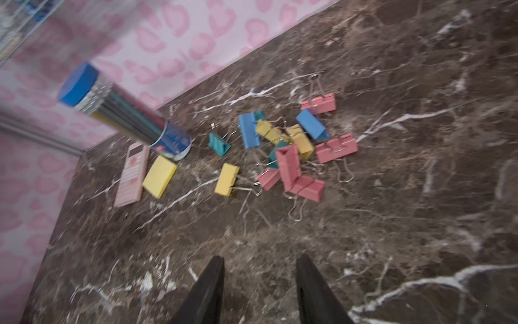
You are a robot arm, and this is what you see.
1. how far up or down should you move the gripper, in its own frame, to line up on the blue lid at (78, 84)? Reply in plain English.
For the arm to point straight at the blue lid at (78, 84), its up/down shift in the end effector's frame is 66 millimetres up.
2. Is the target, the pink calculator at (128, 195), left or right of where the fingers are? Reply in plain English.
The pink calculator at (128, 195) lies to the gripper's left.
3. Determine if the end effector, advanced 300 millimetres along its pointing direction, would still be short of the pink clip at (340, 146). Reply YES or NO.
NO
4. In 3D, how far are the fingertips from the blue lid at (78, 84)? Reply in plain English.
From the fingertips, the distance to the blue lid at (78, 84) comes to 321 millimetres.
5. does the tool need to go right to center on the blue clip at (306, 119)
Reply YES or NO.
YES
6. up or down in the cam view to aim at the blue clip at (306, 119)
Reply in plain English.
For pointing at the blue clip at (306, 119), the required shift in the wrist image is up.
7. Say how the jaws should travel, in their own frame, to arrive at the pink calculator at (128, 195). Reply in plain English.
In the end effector's own frame, reaching the pink calculator at (128, 195) takes a move of 305 millimetres left, 166 millimetres down and 284 millimetres forward.
